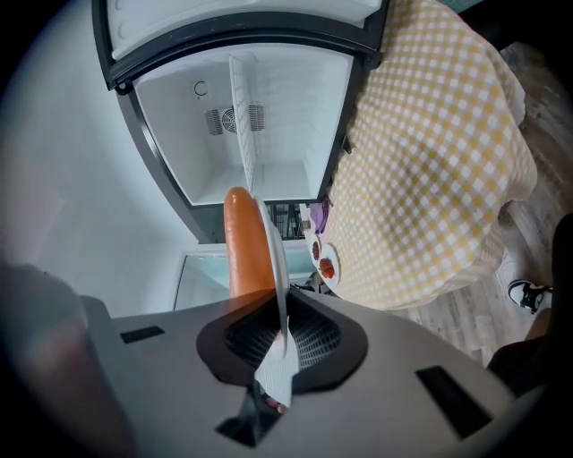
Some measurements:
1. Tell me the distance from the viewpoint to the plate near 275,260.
About 0.083 m
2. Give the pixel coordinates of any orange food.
246,242
